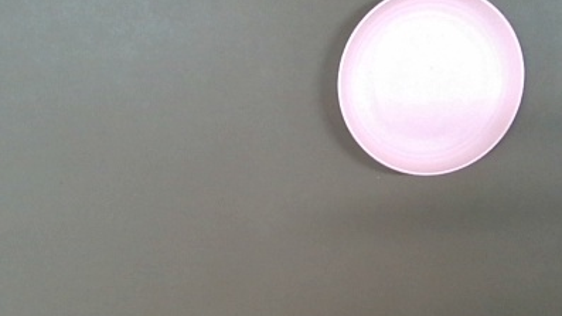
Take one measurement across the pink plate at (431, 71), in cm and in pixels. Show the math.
Physical span ≈ 19.7 cm
Edges: (339, 80), (523, 80)
Span in pixels = 523 - 339 = 184 px
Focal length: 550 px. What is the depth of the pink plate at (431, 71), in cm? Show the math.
Depth = focal length * physical span / span in pixels = 550 * 19.7 / 184 = 58.9 cm
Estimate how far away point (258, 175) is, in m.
0.635
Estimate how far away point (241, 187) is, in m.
0.639
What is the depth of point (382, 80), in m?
0.598
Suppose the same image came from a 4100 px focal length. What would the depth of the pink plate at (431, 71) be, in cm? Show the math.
Depth = focal length * physical span / span in pixels = 4100 * 19.7 / 184 = 439.0 cm
